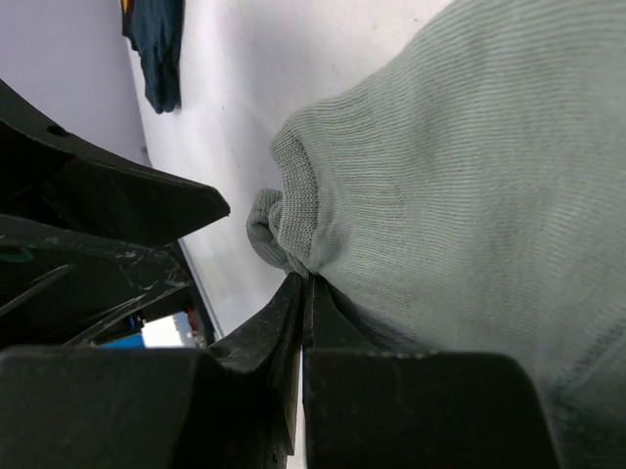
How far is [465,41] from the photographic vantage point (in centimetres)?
6.6

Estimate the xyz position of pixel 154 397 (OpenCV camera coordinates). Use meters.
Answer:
(-0.014, 0.014, 0.031)

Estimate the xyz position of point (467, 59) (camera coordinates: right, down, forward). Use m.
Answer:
(0.025, -0.030, 0.066)

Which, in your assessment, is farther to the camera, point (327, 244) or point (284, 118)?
point (284, 118)

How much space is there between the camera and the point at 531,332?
0.07 meters

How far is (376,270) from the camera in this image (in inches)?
4.15

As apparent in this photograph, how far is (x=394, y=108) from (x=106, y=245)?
100 mm

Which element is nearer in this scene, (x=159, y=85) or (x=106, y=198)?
(x=106, y=198)

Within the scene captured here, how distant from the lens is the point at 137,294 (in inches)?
5.20

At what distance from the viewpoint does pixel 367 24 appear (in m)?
0.09

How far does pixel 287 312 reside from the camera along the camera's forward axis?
3.94 inches

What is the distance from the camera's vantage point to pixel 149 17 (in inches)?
11.35

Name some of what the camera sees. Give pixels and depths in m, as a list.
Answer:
- navy sock (156,49): 0.277 m

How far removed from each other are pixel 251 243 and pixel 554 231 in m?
0.11

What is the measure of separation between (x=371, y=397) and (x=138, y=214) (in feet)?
0.51

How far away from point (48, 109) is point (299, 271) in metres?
0.61

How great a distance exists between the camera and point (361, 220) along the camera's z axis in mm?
107

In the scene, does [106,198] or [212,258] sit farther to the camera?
[212,258]
